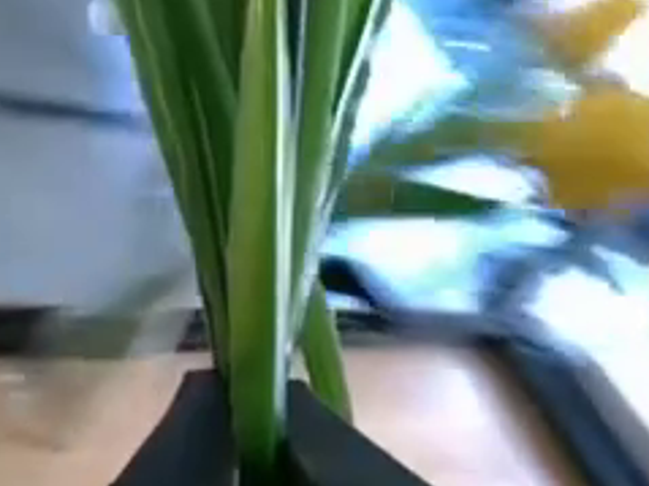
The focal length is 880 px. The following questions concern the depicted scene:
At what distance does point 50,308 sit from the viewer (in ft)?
1.528

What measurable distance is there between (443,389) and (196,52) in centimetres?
62.2

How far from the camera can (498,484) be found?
657 mm

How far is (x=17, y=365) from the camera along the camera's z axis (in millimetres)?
439

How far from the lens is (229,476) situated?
0.078 m

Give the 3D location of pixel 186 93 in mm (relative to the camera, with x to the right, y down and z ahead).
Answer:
(-16, -17, 100)

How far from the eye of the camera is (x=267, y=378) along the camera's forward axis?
0.095 metres

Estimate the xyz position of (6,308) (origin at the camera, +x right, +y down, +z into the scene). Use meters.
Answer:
(-0.170, 0.035, 0.450)

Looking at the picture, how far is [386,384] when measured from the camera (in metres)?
0.654

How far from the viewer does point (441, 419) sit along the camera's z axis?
668 mm

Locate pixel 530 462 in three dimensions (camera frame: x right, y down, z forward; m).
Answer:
(0.150, 0.167, 0.703)

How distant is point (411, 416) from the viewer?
645mm

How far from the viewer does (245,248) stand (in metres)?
0.095
